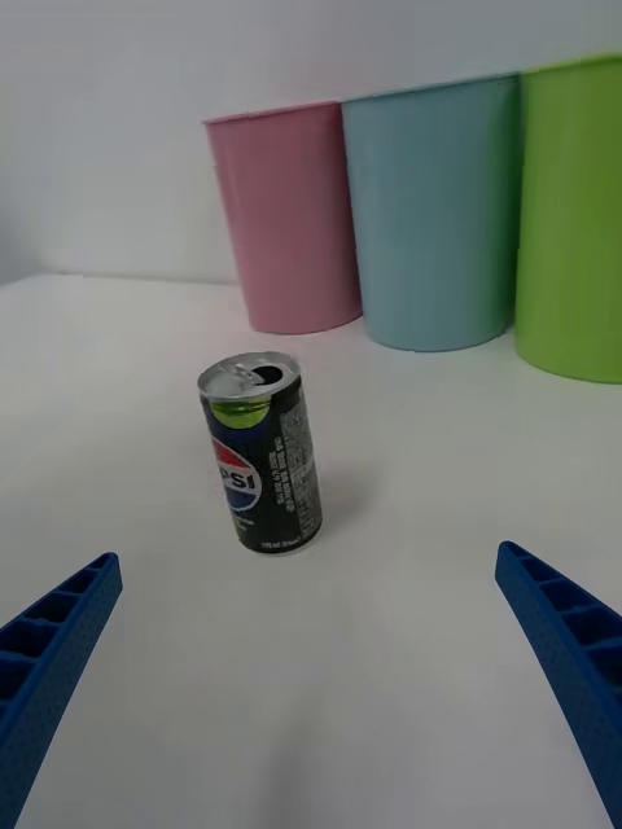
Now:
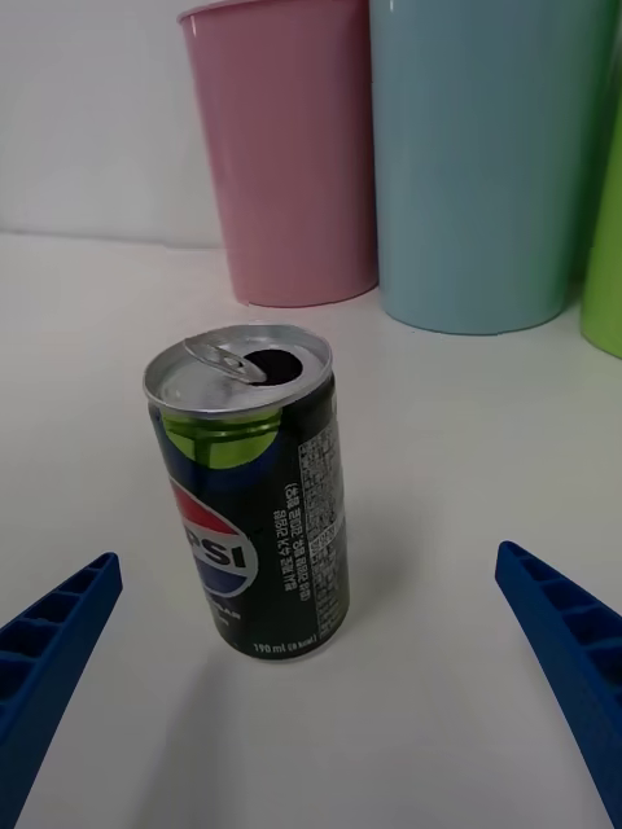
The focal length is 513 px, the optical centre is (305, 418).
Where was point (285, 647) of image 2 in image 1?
[280, 544]
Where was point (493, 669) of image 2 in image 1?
[406, 554]
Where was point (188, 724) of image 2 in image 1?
[223, 587]
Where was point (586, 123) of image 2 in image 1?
[502, 194]
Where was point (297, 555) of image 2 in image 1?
[283, 481]
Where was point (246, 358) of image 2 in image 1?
[252, 371]
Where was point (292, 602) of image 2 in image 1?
[282, 513]
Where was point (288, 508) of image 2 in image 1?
[276, 451]
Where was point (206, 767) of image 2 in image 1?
[234, 605]
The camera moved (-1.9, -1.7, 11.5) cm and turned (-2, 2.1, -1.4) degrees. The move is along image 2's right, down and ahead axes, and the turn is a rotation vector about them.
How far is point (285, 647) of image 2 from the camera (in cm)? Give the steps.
Match in image 1: (280, 544)
Lens distortion: small
Corrected for the turn = (280, 544) rotated by (2, -2.1, 1.4) degrees = (259, 525)
Shift in y = 525 - 647 = -122 px
Pixels from centre = 525 - 418 = 107 px
Depth = (focal length · move down - pixels from centre · move ahead) / shift = (513 · (-1.7) - 107 · 11.5) / (-122) = (-872.1 - 1230.5) / (-122) = -2102.6 / (-122) = 17.2 cm
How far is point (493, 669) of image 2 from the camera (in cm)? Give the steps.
Match in image 1: (406, 554)
Lens distortion: small
Corrected for the turn = (406, 554) rotated by (2, -2.1, 1.4) degrees = (383, 536)
Shift in y = 536 - 669 = -133 px
Pixels from centre = 536 - 418 = 118 px
Depth = (focal length · move down - pixels from centre · move ahead) / shift = (513 · (-1.7) - 118 · 11.5) / (-133) = (-872.1 - 1357) / (-133) = -2229.1 / (-133) = 16.8 cm
